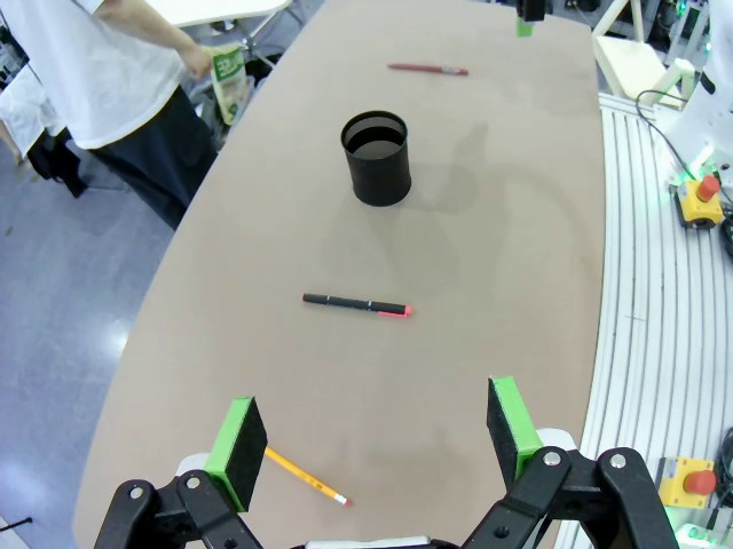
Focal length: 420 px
- range the white T-shirt at pixel (126,70) to the yellow-orange pencil at pixel (307,476): 90 centimeters.
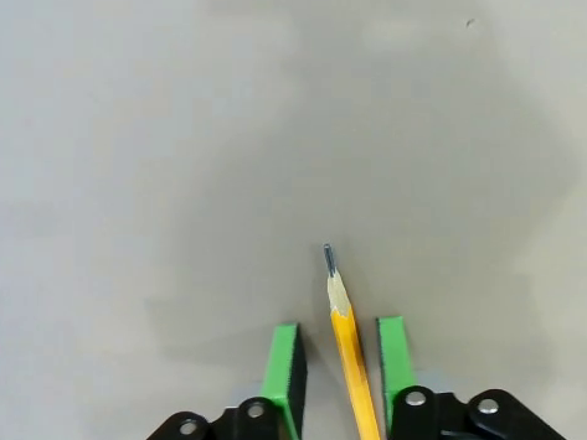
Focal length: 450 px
- range the yellow pencil at pixel (350,358) to the spot at pixel (498,160): 8 centimeters.
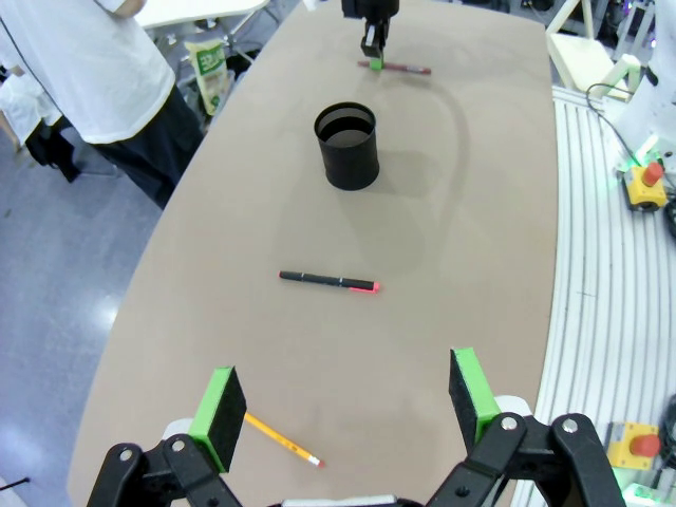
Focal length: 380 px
- range the red emergency button at pixel (642,182) to the spot at pixel (477,236): 43 centimeters.
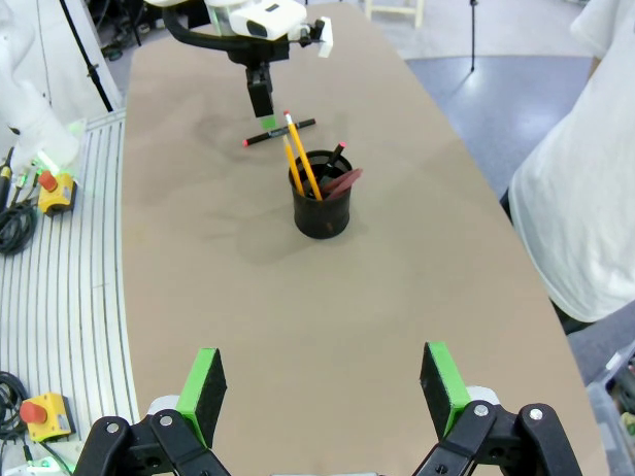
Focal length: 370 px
- range the spot at pixel (255,256) to the yellow-orange pencil at pixel (301,156): 16 centimeters.
